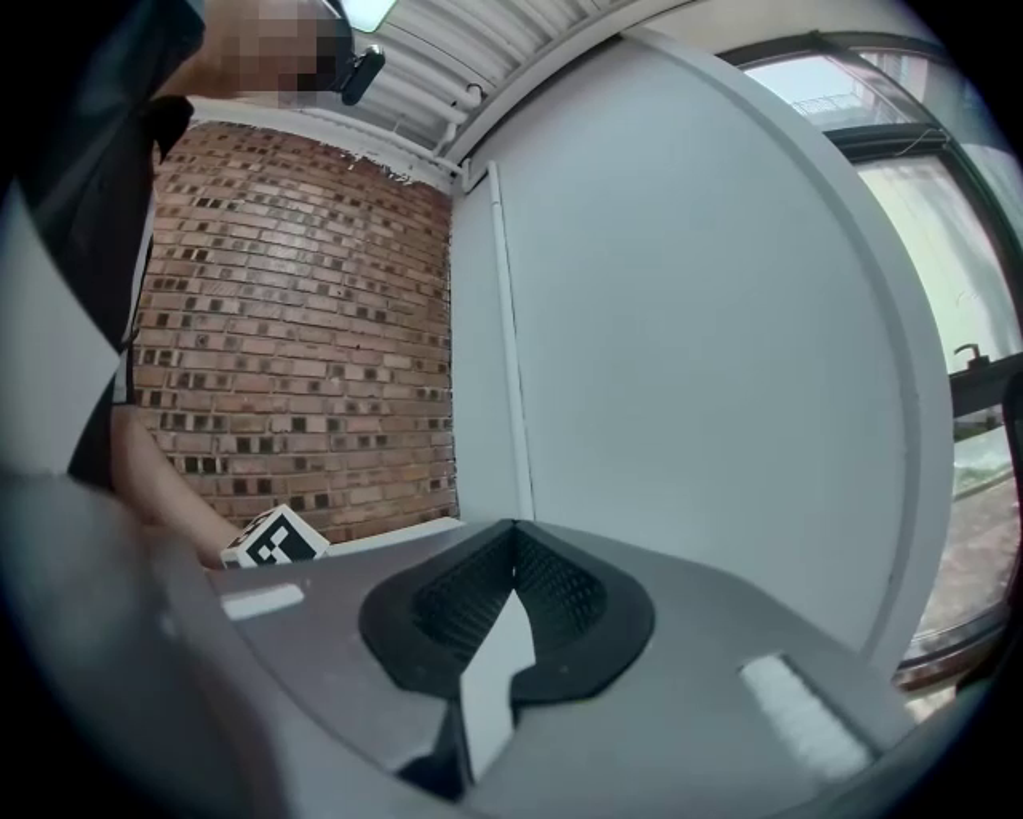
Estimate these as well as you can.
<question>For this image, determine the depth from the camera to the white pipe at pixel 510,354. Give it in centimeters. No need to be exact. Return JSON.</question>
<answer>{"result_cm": 73}</answer>
